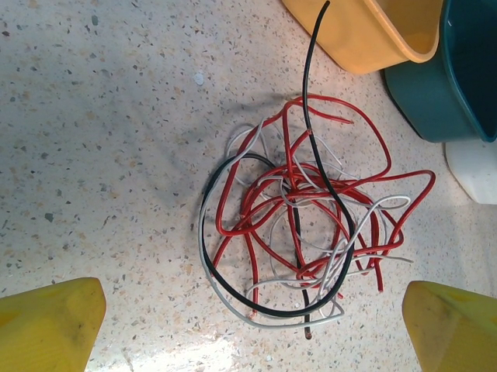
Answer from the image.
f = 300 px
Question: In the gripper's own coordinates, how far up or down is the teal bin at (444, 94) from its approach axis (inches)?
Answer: up by 0.8 in

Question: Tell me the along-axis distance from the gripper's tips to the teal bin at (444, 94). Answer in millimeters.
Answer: about 228 mm

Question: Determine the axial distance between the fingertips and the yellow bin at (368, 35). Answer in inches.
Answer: about 7.4 in

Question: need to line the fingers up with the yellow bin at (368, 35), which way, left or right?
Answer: right

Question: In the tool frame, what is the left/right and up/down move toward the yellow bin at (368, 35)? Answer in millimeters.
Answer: right by 86 mm and up by 71 mm

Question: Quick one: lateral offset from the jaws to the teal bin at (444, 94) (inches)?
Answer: right by 7.1 in

